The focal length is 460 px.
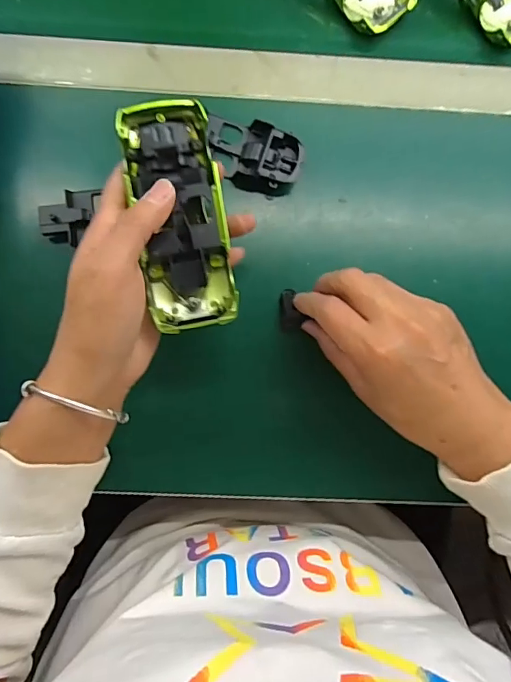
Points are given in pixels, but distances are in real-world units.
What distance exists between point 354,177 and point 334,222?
0.041m

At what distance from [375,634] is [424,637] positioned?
25mm

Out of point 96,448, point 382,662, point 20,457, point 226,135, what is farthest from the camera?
point 226,135

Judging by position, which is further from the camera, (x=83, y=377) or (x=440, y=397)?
(x=440, y=397)

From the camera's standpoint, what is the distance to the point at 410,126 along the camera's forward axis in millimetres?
356

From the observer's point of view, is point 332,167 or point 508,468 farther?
point 332,167

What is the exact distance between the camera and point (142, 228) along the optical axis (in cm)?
23.7

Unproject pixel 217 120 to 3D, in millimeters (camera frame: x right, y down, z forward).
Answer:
(-30, -171, 342)

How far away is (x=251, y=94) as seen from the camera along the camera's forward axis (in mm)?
352

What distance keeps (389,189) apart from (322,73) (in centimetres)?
10.7

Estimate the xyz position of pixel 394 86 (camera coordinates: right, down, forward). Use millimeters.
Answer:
(111, -203, 355)

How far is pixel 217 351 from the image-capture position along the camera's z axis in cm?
36.2

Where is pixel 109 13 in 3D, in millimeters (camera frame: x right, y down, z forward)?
(-132, -298, 389)

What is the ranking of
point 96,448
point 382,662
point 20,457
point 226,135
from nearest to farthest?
point 382,662 → point 20,457 → point 96,448 → point 226,135

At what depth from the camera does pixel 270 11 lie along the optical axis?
416 mm

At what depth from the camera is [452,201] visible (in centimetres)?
35.5

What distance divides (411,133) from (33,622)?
42.3 centimetres

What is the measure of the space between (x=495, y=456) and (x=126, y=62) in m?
0.375

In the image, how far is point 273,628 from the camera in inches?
9.97

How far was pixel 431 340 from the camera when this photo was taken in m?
0.267

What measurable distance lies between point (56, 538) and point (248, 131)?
1.010 feet

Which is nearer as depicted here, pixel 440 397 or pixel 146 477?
pixel 440 397

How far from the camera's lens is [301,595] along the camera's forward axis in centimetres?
29.6
